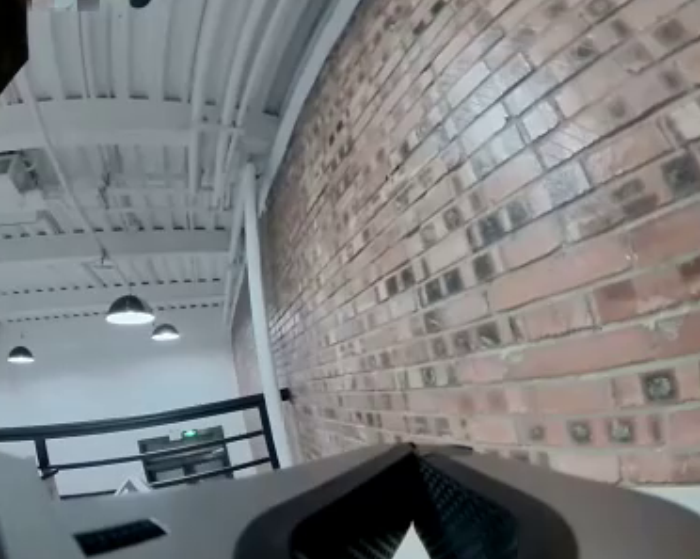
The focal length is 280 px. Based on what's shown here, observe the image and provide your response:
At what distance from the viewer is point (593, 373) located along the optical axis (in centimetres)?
29.2

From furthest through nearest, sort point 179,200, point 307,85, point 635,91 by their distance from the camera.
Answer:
point 179,200, point 307,85, point 635,91

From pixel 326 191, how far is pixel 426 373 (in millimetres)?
820

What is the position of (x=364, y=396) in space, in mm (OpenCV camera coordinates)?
(37, 385, 897)

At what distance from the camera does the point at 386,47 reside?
0.758 meters

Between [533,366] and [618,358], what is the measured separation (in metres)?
0.137

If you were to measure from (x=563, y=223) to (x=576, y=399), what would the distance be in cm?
27.0

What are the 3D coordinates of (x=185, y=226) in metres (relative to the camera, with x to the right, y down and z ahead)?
(-2.005, -0.645, 3.355)

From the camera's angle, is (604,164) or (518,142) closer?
(604,164)

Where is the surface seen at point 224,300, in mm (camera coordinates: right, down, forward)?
(-1924, 296, 4342)

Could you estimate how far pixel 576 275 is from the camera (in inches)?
12.67

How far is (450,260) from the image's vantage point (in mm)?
551

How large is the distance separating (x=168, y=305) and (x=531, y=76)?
489.0cm

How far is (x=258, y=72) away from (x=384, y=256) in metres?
1.395

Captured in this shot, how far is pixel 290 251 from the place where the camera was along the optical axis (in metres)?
1.596

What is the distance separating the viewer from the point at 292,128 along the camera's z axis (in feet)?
5.204

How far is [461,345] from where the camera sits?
522 millimetres

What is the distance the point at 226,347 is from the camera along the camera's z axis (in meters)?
4.348

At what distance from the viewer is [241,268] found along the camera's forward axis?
3660mm

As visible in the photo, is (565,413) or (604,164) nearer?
(604,164)

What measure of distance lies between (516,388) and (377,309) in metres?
0.460

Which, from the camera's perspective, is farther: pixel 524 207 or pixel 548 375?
pixel 524 207

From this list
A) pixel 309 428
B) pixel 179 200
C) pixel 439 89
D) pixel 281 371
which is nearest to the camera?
pixel 439 89
